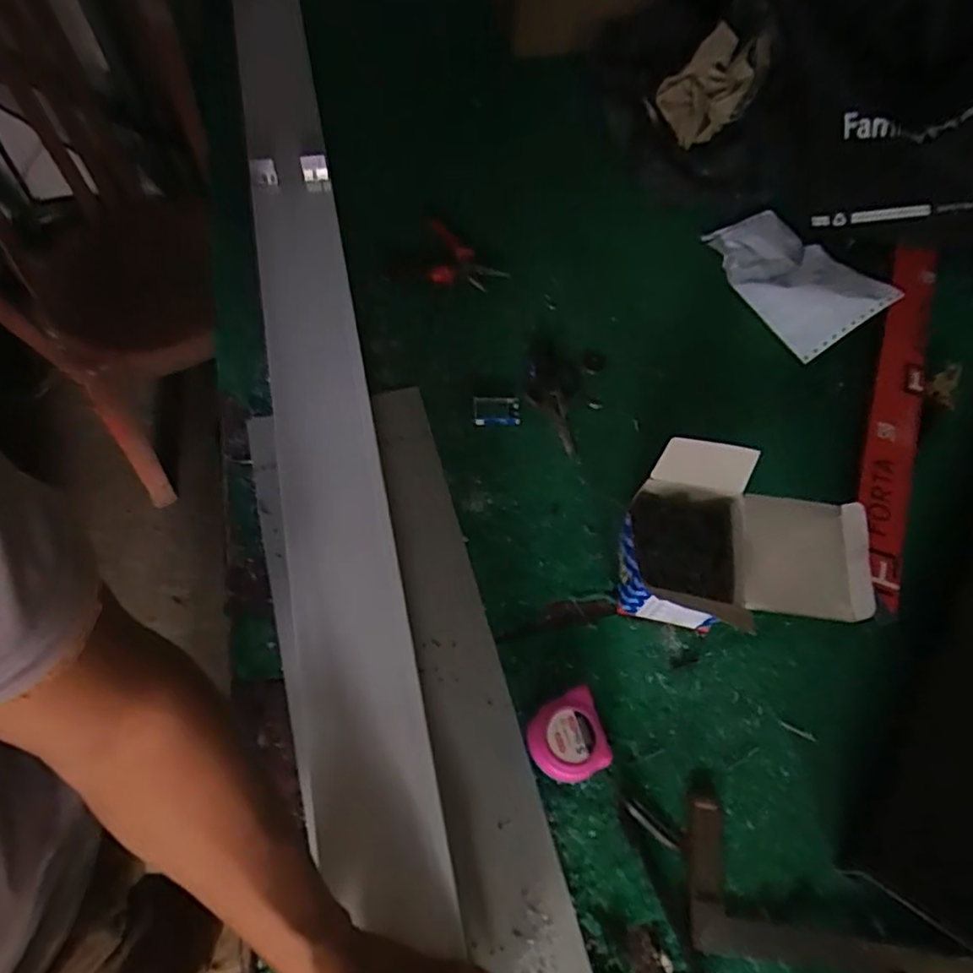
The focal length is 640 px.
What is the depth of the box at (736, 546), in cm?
61.0
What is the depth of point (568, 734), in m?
0.552
